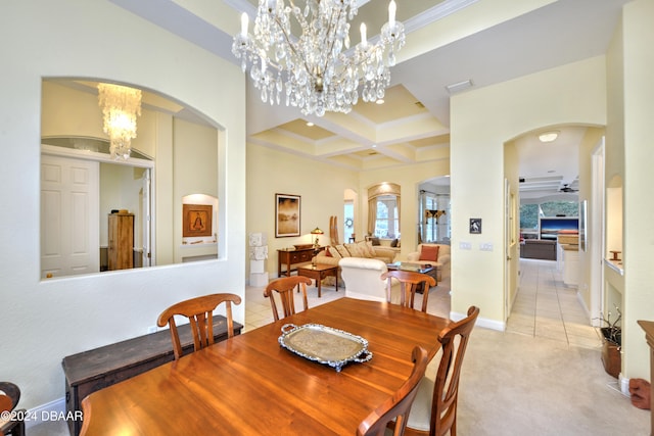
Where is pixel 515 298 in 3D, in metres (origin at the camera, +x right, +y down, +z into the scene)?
(3.46, 1.48, 4.98)

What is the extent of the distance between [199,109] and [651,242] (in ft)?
13.9

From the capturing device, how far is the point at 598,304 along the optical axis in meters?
3.69

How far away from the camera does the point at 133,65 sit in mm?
2377

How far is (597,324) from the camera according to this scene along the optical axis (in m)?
3.64

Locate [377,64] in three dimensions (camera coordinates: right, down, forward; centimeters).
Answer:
(41, -125, 222)

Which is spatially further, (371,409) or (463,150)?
(463,150)

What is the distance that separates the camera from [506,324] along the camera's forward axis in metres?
3.70

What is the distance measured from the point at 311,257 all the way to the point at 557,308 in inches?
197

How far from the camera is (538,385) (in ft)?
7.84

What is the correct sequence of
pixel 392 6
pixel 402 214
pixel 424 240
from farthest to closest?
pixel 424 240 > pixel 402 214 > pixel 392 6

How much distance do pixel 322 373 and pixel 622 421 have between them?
2.41 metres

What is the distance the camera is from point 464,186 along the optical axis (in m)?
3.74

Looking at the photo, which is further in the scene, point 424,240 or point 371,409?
point 424,240

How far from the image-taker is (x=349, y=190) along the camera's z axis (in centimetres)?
966

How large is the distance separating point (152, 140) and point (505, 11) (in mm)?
4790

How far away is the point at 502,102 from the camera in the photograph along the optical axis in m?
3.46

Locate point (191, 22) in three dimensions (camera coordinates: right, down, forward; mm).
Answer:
(-1245, -1795, 2490)

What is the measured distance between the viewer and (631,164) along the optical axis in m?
2.27

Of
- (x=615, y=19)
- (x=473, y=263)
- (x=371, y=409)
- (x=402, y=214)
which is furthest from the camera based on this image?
(x=402, y=214)

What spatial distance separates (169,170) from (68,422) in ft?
11.6

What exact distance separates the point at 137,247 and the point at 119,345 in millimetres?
3126

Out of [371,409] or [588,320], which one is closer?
[371,409]
